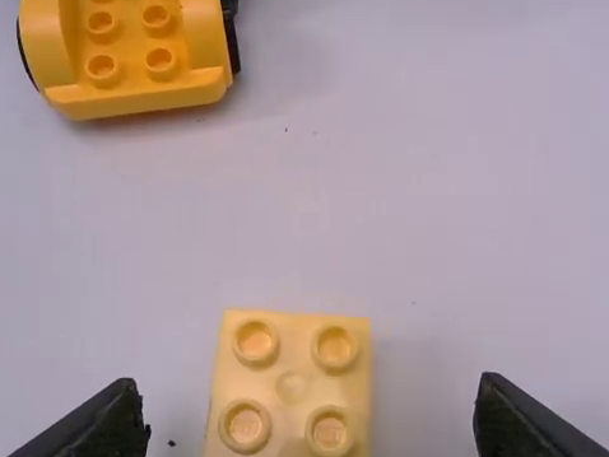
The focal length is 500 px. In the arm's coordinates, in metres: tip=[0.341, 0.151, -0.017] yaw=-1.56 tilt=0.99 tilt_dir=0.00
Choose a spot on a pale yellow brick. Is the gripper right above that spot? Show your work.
Pale yellow brick: pixel (288, 418)
Going straight down, the gripper lands at: (309, 407)
Gap right in the image ≈ -0.004 m
Gap up in the image ≈ -0.002 m
Image right, in the arm's axes = (cos(yaw), sin(yaw)) = (cos(-1.56), sin(-1.56)) = (0.011, -1.000)
Image up, in the arm's axes = (-sin(yaw), cos(yaw)) = (1.000, 0.011)
Move = gap right · image right + gap up · image up = -0.004 · (0.011, -1.000) + (-0.002) · (1.000, 0.011) = (-0.002, 0.004) m
Goal = tip + move = (0.341, 0.151) + (-0.002, 0.004) = (0.339, 0.155) m
Distance to move = √((-0.002)² + 0.004²) = 0.004 m
Lined up (within 0.02 m)? 0.004 < 0.02, so yes
